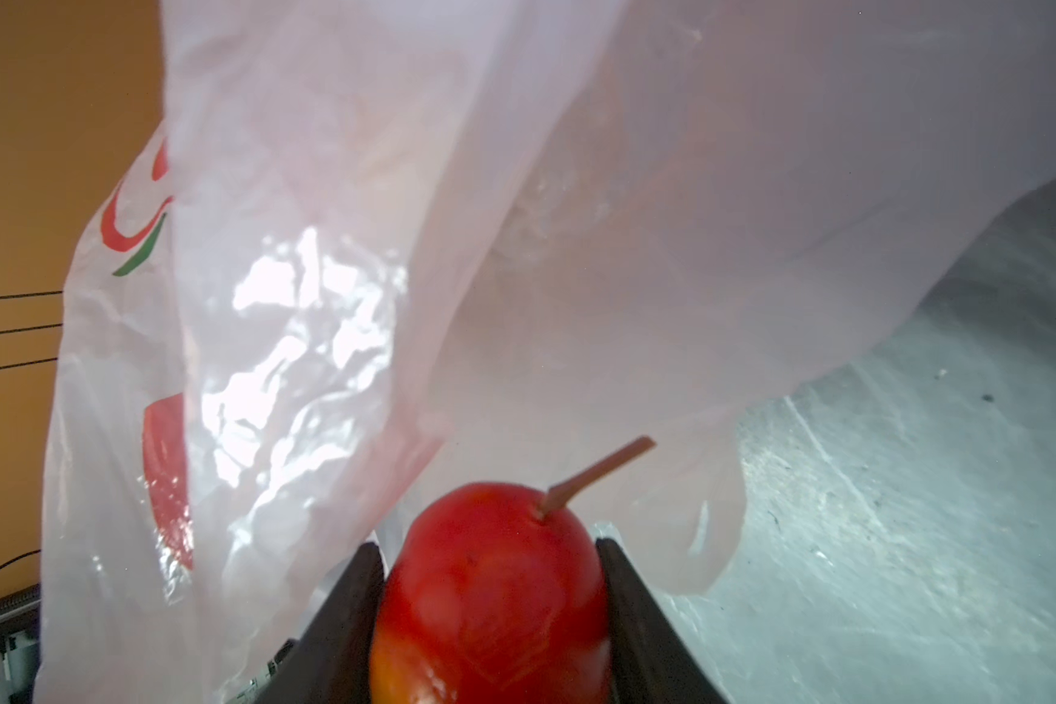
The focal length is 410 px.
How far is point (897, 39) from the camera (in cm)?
11.0
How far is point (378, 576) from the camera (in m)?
0.080
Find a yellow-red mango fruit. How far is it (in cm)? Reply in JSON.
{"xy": [492, 593], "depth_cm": 6.8}
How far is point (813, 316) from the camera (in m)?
0.134
